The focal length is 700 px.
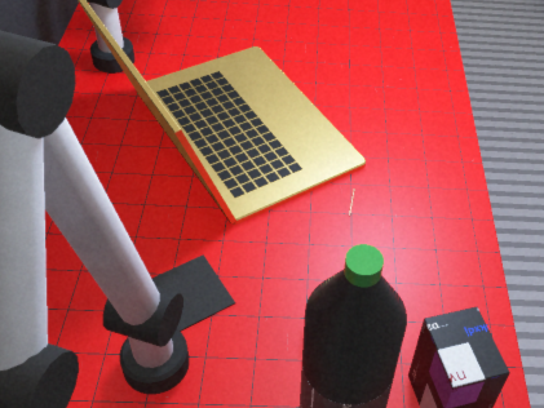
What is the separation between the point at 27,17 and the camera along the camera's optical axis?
1.100 meters

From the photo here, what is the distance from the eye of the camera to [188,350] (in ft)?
2.676

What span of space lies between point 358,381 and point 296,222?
39.6 cm

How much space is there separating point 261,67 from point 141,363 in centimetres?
57.4

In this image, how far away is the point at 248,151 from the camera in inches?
41.11

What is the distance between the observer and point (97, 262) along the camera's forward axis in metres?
0.596

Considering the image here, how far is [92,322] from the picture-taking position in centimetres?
87.1

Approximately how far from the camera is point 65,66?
0.431 m

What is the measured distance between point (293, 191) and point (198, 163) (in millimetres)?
191

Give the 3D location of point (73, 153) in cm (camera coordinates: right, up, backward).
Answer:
(-13.3, 3.5, -48.6)

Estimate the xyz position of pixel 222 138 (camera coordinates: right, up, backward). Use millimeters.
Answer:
(-73, 99, -1063)

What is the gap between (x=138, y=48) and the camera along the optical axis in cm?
123.2

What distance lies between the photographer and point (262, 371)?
82.4cm

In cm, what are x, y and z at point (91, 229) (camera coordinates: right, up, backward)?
(-13.6, -1.9, -55.2)

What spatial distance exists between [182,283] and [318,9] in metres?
0.659

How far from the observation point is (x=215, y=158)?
40.76 inches
